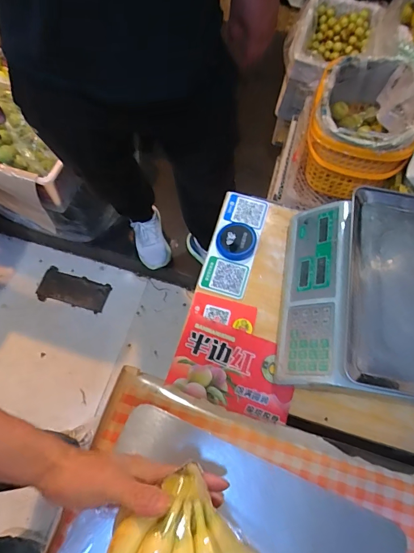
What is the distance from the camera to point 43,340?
52.08 inches

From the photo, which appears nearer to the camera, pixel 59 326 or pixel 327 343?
pixel 327 343

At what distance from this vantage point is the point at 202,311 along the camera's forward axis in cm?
68.8

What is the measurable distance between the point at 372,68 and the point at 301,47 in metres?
0.330

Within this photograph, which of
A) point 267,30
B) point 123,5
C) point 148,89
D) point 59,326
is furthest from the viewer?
point 59,326

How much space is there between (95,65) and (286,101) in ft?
3.246

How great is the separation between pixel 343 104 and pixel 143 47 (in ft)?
2.646

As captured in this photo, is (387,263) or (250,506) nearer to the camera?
(250,506)

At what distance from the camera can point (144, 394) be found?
18.10 inches

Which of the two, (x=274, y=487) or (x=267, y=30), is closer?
(x=274, y=487)

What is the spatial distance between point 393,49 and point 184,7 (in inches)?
43.42

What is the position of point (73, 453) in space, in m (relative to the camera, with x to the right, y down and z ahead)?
(-0.122, 0.162, 0.343)

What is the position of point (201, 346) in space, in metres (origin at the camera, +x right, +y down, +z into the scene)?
(-0.009, 0.123, 0.661)

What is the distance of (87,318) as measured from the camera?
53.77 inches

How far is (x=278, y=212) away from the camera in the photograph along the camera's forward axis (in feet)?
2.557

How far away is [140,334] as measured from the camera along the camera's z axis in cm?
134.0

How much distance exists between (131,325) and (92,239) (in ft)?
1.140

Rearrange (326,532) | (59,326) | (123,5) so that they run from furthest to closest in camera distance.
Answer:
(59,326) → (123,5) → (326,532)

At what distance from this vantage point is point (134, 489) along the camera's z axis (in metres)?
0.315

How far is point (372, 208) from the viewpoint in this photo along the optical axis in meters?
0.649

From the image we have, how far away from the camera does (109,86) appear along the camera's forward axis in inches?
28.90

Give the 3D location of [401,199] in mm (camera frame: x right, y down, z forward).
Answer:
(339, -135, 659)

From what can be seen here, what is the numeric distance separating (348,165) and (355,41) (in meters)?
0.774
